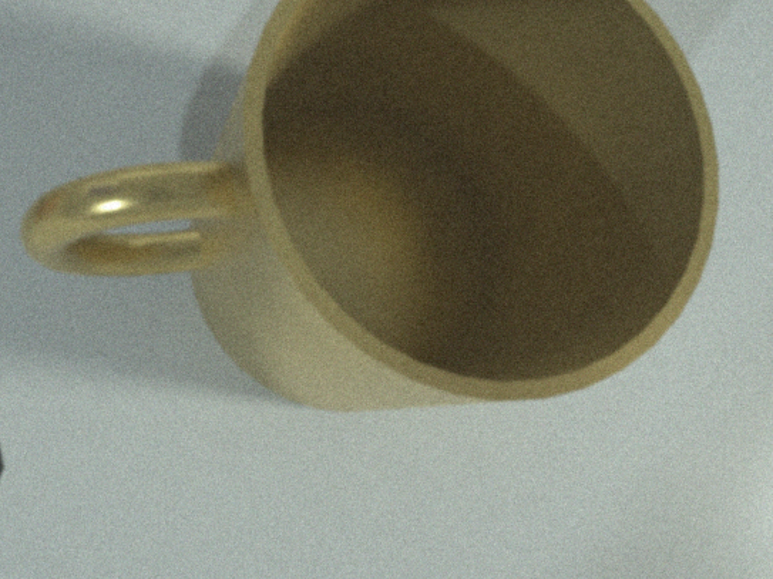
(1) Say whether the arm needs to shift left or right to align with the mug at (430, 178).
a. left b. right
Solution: b
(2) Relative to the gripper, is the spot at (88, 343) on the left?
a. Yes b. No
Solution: a
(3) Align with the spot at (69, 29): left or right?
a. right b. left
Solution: b
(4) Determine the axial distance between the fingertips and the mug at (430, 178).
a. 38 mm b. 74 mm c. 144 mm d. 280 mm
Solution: c
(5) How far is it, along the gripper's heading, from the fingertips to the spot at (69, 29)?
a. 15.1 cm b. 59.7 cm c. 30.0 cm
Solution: a
